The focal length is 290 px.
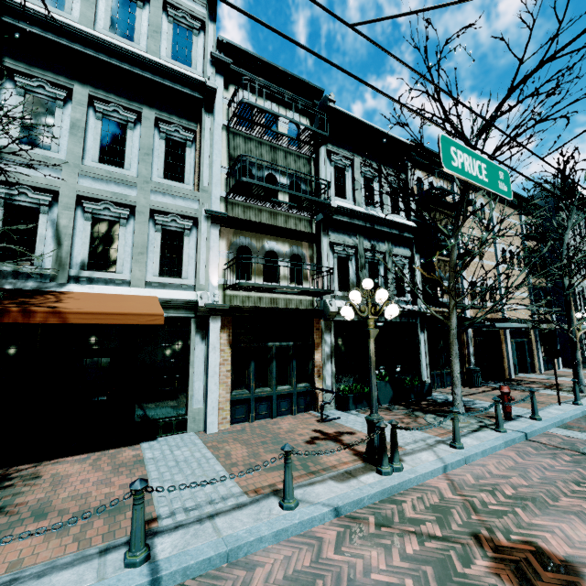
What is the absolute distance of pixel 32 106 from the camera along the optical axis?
732 cm

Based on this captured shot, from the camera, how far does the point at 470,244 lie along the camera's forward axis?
14.9 meters

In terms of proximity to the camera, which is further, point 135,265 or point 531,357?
point 531,357

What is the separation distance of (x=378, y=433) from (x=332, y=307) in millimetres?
5119

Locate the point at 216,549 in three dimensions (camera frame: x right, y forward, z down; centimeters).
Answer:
(-90, 345, 302)

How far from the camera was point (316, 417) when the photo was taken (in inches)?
357

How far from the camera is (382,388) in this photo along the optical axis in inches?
413

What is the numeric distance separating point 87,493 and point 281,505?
3.27 metres

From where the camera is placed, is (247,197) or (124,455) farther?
(247,197)

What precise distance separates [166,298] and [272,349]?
3556 mm

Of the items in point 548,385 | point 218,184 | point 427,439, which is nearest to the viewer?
point 427,439

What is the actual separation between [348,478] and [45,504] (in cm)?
482

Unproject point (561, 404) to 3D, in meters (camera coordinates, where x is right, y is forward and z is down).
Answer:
(9.52, 10.38, 3.94)

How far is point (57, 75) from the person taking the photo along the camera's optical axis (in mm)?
7508

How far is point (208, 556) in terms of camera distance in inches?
132

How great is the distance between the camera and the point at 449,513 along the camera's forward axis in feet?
14.3

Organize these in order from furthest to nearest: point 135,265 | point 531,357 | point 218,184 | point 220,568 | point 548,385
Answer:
point 531,357
point 548,385
point 218,184
point 135,265
point 220,568

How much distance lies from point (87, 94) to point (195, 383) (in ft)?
27.0

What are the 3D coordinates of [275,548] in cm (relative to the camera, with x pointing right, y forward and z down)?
(-22, 369, 321)

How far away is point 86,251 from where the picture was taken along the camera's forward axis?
7.21 m

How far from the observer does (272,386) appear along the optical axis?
916 cm

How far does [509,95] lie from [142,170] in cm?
956

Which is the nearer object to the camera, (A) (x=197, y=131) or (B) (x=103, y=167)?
(B) (x=103, y=167)
